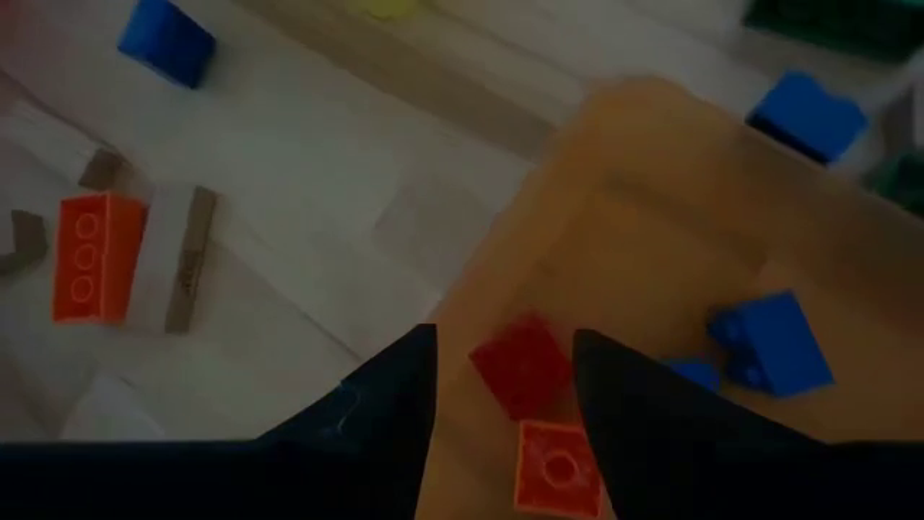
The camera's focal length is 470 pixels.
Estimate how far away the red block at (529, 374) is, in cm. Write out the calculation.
True size: about 3.2 cm
Opposite edges: (502, 333), (548, 402)
Size in the image = sqrt((548 - 502)^2 + (402 - 333)^2) = 83 px
Depth = focal length * true size / size in the image = 470 * 3.2 / 83 = 18.1 cm
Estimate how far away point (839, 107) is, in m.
0.164
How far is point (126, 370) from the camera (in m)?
0.245
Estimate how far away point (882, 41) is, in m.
0.183
